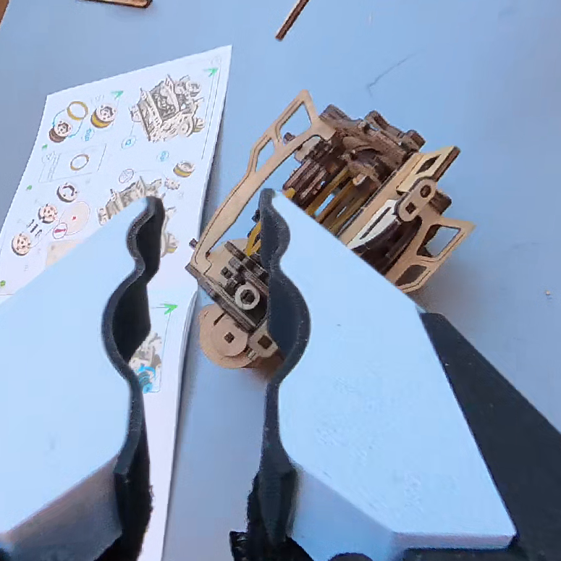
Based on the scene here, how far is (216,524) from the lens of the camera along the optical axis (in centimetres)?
23.6

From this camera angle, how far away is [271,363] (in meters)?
0.253

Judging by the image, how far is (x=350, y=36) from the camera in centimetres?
30.3

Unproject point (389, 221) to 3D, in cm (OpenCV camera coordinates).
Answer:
(3.2, -1.8, 18.2)

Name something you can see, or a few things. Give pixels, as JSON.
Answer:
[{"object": "pale laser-cut wooden gear model", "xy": [332, 213]}]

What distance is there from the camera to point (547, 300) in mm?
224

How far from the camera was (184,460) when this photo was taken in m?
0.251

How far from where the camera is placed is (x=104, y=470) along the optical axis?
7.0 cm

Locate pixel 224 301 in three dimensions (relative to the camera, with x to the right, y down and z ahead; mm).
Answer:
(-21, 7, 198)

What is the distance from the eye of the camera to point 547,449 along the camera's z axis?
7.8 cm

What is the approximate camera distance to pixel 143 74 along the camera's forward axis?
0.352 m
